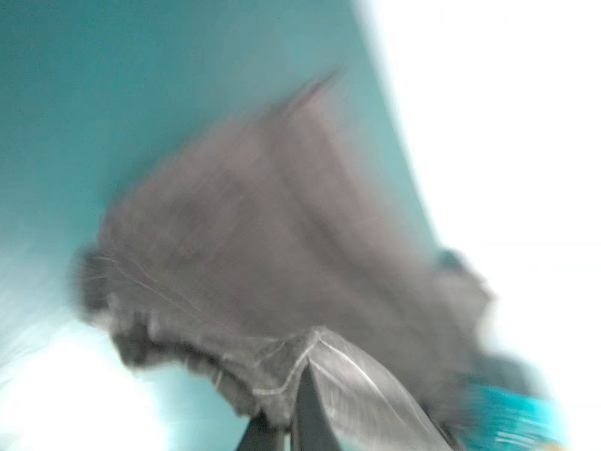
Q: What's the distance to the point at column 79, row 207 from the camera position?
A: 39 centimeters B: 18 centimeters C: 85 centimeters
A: B
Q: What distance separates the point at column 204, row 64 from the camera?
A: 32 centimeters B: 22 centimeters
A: B
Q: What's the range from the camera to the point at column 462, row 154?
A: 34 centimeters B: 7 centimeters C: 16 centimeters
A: A
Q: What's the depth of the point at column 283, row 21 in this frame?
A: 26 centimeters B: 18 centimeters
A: A
